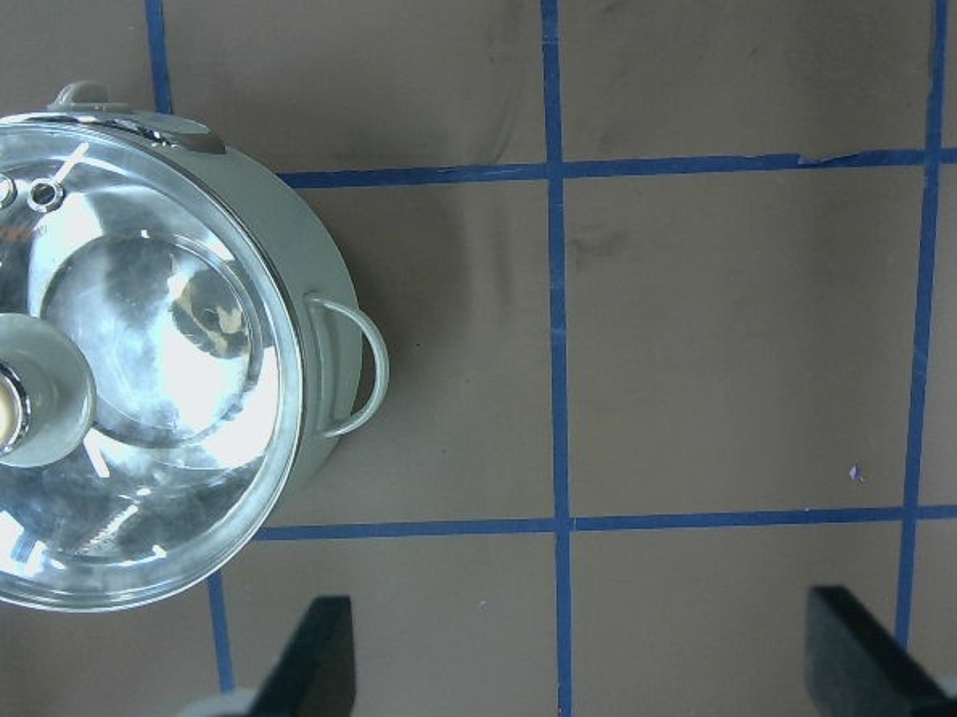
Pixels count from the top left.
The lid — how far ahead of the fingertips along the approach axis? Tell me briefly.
Roughly 24.6cm.
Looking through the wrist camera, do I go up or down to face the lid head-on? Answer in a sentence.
Go up.
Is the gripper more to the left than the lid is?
No
